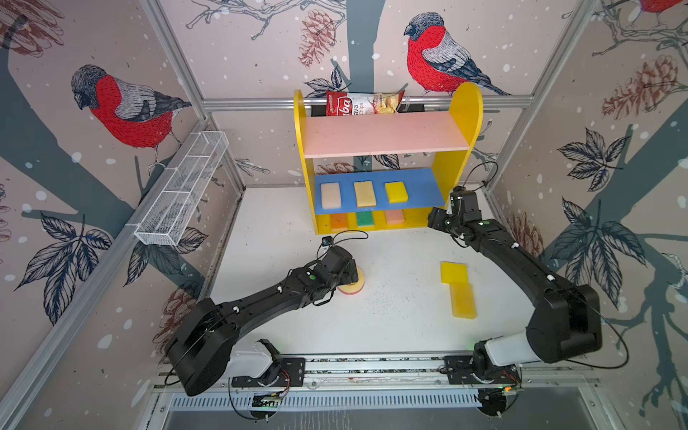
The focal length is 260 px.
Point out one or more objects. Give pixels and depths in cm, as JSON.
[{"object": "small yellow square sponge", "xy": [396, 191], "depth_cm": 98.5}, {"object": "pale yellow sponge", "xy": [366, 196], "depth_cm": 98.0}, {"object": "green scrub sponge", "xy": [364, 219], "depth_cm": 107.8}, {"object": "salmon orange sponge", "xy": [393, 217], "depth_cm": 106.7}, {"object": "white wire mesh basket", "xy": [170, 216], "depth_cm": 72.5}, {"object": "red cassava chips bag", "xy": [338, 103], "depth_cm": 87.9}]
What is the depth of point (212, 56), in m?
0.834
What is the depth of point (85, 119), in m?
0.573
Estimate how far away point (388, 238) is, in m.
1.053
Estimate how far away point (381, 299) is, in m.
0.891
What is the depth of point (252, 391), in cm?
72.5
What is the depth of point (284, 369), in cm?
74.8
